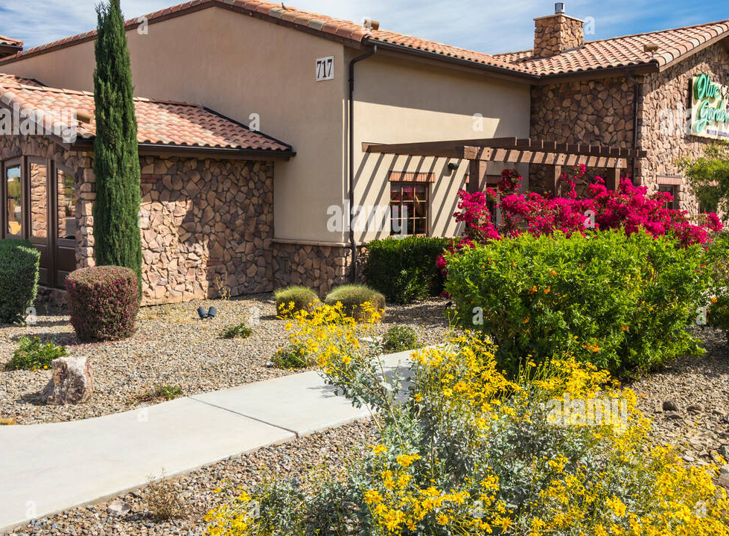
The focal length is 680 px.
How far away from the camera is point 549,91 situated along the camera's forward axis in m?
16.6

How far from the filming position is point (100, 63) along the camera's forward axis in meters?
11.2

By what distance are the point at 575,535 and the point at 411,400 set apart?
1.27 meters

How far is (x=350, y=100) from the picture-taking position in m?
12.5

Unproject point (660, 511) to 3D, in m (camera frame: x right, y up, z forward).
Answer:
(1.44, -1.19, 3.31)

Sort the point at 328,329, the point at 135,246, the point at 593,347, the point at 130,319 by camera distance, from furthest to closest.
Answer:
the point at 135,246 → the point at 130,319 → the point at 593,347 → the point at 328,329

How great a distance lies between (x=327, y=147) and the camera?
12.9 m

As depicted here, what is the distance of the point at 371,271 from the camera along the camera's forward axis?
41.5ft

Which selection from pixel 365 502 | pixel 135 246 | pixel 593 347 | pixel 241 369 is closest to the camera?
pixel 365 502

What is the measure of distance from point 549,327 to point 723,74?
15.5 meters

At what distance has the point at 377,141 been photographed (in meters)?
13.1

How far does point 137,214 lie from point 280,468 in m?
7.53

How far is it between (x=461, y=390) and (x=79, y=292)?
6.80 m

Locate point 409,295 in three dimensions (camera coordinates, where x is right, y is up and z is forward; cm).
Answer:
(82, -51, 1242)

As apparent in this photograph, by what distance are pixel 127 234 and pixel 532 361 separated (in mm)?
7322

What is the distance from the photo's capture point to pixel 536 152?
40.8ft

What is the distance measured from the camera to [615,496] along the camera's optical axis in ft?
11.0

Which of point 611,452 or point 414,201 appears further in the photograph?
point 414,201

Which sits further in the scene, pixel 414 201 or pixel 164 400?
pixel 414 201

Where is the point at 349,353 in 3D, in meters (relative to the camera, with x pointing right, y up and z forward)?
(-0.09, -0.52, 4.12)

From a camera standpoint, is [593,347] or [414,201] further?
[414,201]

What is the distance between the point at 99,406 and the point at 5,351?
118 inches

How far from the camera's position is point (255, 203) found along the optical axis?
13.9 meters
